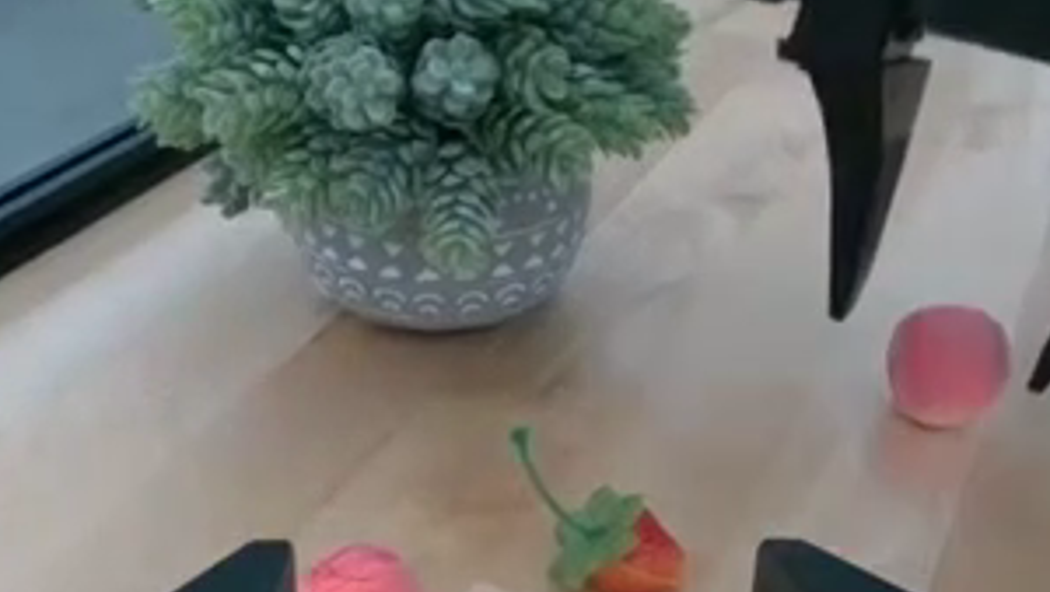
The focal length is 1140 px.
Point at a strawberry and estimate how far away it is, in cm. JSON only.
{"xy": [621, 562], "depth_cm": 25.5}
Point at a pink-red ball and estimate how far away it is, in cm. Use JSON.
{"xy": [950, 341], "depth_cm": 30.1}
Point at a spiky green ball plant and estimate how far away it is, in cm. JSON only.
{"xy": [418, 19], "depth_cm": 27.2}
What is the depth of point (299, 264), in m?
0.384
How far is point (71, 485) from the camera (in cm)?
29.9
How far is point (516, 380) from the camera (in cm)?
33.2
